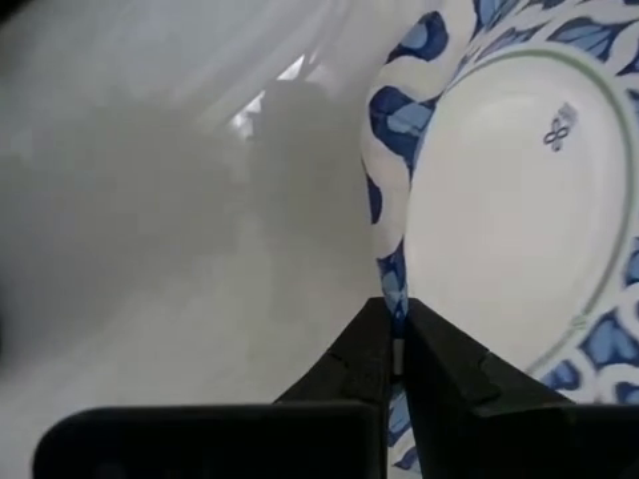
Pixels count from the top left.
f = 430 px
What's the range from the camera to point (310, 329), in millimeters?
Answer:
Approximately 182 mm.
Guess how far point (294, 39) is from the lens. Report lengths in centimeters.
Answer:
15.7 cm or so.
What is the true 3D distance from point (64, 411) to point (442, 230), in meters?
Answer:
Somewhere around 0.171 m.
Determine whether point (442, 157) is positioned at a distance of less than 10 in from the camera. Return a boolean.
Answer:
True
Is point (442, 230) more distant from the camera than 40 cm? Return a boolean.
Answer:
False
